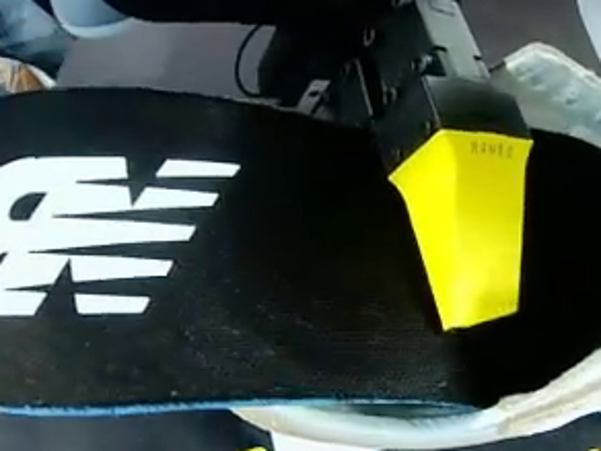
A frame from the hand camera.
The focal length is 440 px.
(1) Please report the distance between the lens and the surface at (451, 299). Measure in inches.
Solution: about 3.2 inches
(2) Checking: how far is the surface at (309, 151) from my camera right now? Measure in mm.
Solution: about 88 millimeters
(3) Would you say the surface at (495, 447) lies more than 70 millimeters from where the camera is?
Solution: yes
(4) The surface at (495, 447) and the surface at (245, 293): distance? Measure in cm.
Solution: about 14.2 centimeters
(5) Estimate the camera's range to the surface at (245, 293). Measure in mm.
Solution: about 72 millimeters
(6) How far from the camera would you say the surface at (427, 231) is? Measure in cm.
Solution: about 8.3 centimeters
